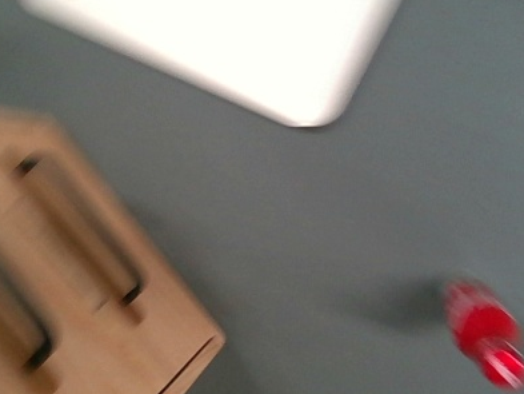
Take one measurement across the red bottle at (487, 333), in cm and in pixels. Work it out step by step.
Actual span ≈ 5.2 cm
Edges: (464, 353), (509, 315)
Span in the image = sqrt((509 - 464)^2 + (353 - 315)^2) = 59 px
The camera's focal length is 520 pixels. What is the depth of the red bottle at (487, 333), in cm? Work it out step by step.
Distance from the camera = focal length * actual span / span in the image = 520 * 5.2 / 59 = 45.8 cm
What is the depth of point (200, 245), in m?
0.594
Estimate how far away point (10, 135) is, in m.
0.512
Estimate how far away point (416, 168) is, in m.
0.520
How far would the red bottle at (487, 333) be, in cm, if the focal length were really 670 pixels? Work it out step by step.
Distance from the camera = focal length * actual span / span in the image = 670 * 5.2 / 59 = 59.1 cm
